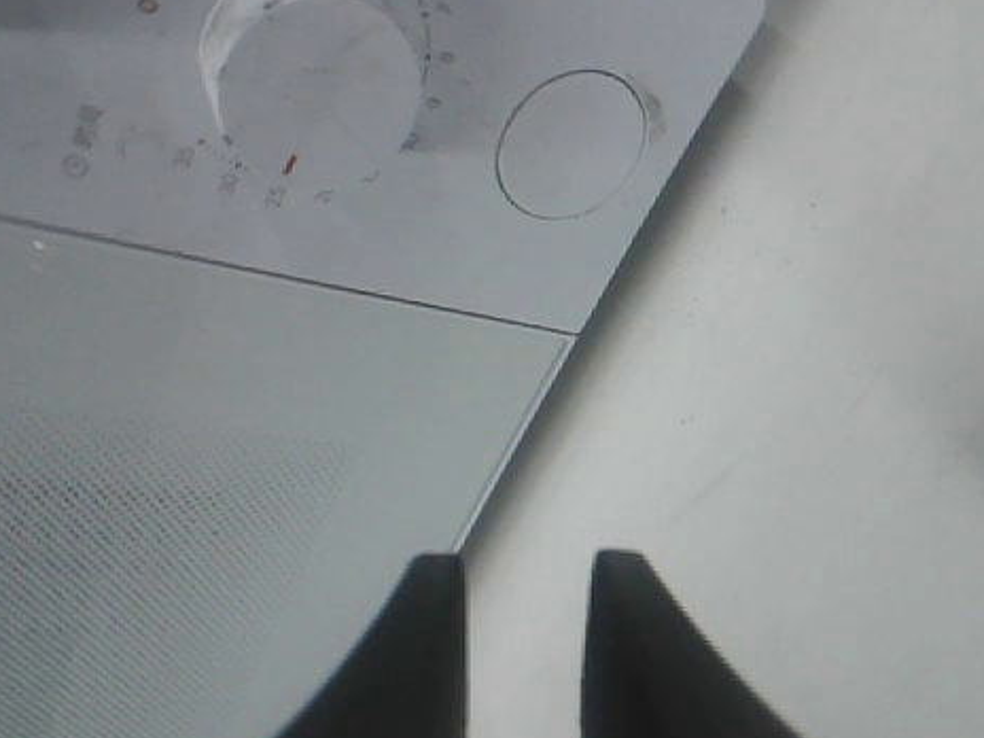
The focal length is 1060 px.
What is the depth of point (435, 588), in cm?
10.6
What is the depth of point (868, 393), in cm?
21.3
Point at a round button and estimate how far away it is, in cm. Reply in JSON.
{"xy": [571, 143], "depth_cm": 23.2}
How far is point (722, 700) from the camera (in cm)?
8.7
